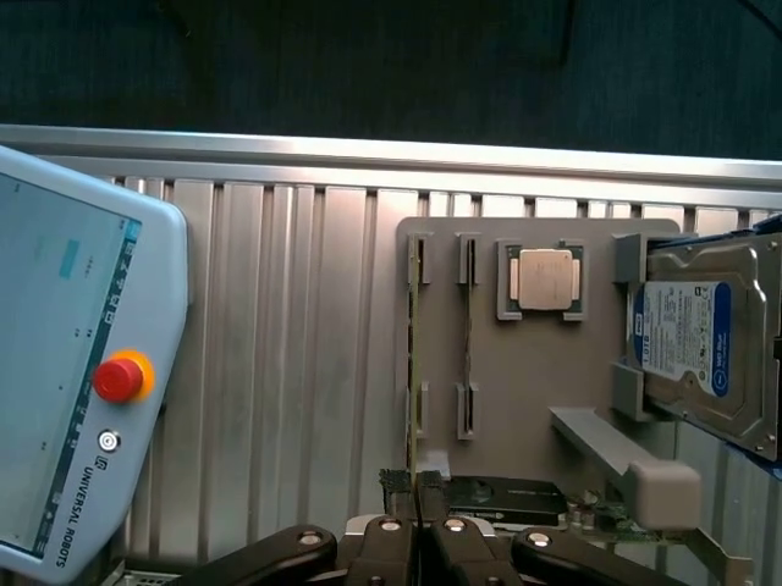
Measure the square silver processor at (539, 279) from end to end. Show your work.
True size ≈ 5.0 cm
Edge pixels: (510, 279), (579, 279)
Apparent size = 579 - 510 = 69 px
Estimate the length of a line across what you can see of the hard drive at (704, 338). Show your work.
True size ≈ 10.3 cm
Edge pixels: (704, 238), (704, 429)
Apparent size = 429 - 238 = 191 px
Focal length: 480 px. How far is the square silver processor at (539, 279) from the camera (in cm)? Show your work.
Depth = focal length * true size / apparent size = 480 * 5.0 / 69 = 34.8 cm
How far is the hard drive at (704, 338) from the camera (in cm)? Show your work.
Depth = focal length * true size / apparent size = 480 * 10.3 / 191 = 25.9 cm
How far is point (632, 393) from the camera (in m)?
0.325
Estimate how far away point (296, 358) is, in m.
0.373
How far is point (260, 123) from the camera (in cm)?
120.6
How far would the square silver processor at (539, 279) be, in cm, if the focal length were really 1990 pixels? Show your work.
Depth = focal length * true size / apparent size = 1990 * 5.0 / 69 = 144.2 cm
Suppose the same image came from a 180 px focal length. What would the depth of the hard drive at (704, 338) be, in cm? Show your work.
Depth = focal length * true size / apparent size = 180 * 10.3 / 191 = 9.7 cm
